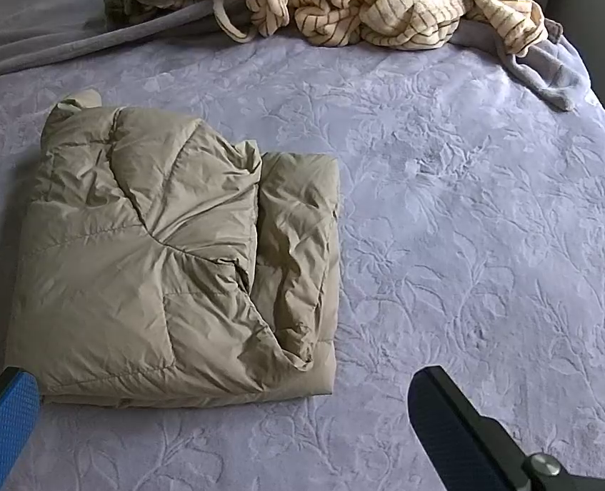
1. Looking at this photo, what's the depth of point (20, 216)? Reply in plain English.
Looking through the camera, point (20, 216) is about 44.2 centimetres away.
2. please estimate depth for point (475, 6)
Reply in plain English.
From the lens, point (475, 6) is about 58.7 centimetres away.
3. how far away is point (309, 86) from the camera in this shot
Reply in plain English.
From the viewpoint of this photo, point (309, 86) is 56.6 centimetres away.
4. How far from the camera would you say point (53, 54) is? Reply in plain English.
The scene depth at point (53, 54) is 61.8 centimetres.
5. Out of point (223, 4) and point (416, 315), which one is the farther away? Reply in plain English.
Comparing how far point (223, 4) and point (416, 315) are from the camera, the farther is point (223, 4).
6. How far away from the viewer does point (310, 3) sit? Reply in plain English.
The estimated depth of point (310, 3) from the camera is 60.5 centimetres.
